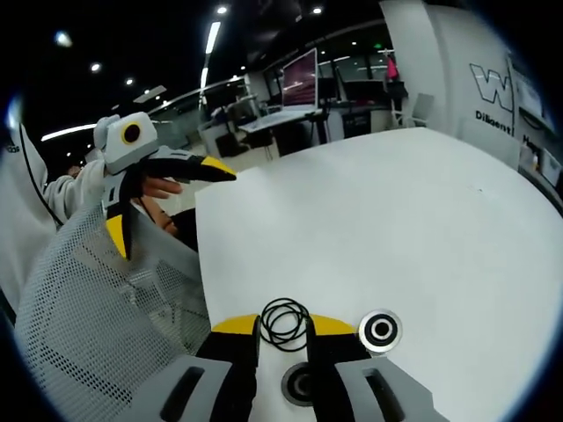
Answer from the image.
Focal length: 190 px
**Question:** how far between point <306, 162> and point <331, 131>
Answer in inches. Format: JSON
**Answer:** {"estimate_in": 66.6}

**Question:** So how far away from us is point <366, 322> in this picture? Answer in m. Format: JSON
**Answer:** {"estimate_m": 0.135}

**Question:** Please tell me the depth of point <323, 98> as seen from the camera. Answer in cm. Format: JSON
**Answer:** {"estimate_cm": 211.7}

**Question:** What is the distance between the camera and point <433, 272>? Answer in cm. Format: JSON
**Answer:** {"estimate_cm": 16.7}

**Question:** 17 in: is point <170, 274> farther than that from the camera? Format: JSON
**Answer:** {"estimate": false}

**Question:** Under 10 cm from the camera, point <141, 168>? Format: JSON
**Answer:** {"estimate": false}

